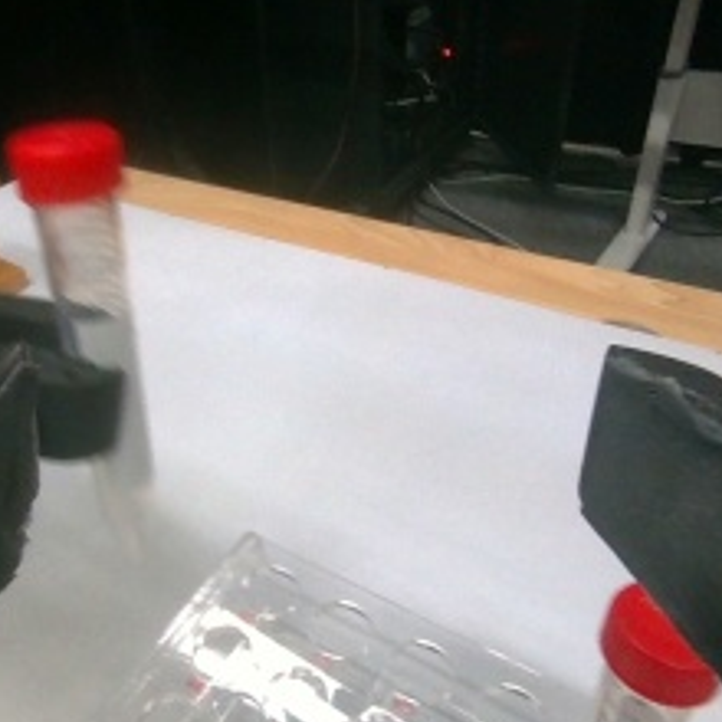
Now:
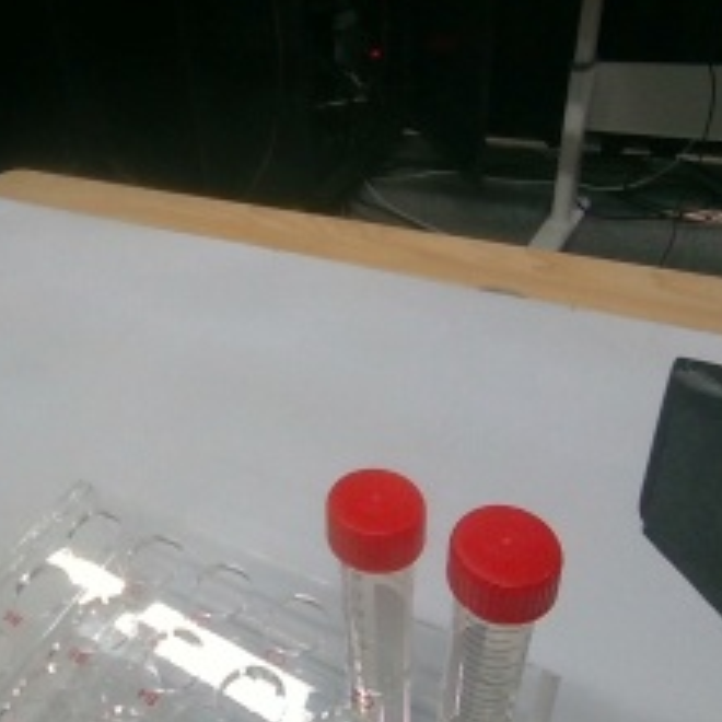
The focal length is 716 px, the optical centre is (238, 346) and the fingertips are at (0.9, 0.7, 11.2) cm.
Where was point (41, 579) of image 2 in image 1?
[215, 639]
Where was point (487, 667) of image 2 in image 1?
out of view
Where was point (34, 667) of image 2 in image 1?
out of view
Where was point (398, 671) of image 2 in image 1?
out of view
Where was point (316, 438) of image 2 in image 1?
[449, 478]
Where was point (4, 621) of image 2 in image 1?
[187, 688]
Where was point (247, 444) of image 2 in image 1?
[376, 481]
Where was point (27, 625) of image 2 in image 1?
[207, 690]
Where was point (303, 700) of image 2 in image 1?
out of view
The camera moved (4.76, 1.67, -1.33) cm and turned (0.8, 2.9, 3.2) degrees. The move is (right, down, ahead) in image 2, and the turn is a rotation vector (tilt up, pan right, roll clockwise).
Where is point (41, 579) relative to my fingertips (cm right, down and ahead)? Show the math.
Same point in image 1: (215, 639)
Lens distortion: small
Without the rotation = (215, 639) rotated by (-0.8, -2.9, -3.2) degrees = (195, 653)
Disparity in x = 195 − 41 = 154 px
Pixels from centre = 195 − 238 = -43 px
Depth = (focal length × move right − pixels from centre × move ahead) / disparity = (716 × 4.76 − (-43) × (-1.33)) / 154 = (3408.16 − 57.19) / 154 = 3350.97 / 154 = 21.8 cm
Right of the camera = (x − centre x) × depth / focal length = (41 − 238) × 21.8 / 716 = -6.0 cm
Down from the camera = (y − centre y) × depth / focal length = (579 − 346) × 21.8 / 716 = 7.1 cm
From the fingertips = (right, down, depth) − fingertips = (-6.0, 7.1, 21.8) − (0.9, 0.7, 11.2) = (-6.9, 6.4, 10.6) cm
Would the fingertips close on that exact spot? no
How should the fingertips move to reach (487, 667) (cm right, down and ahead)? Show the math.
Same point in image 1: out of view, so can't triangulate
Depth by eye ≈ 14.6 cm
Right of the camera = (x − centre x) × depth / focal length = (487 − 238) × 14.6 / 716 = 5.1 cm
Down from the camera = (y − centre y) × depth / focal length = (667 − 346) × 14.6 / 716 = 6.5 cm
From the fingertips = (right, down, depth) − fingertips = (5.1, 6.5, 14.6) − (0.9, 0.7, 11.2) = (4.2, 5.8, 3.4) cm
Would the fingertips close on that exact spot? no
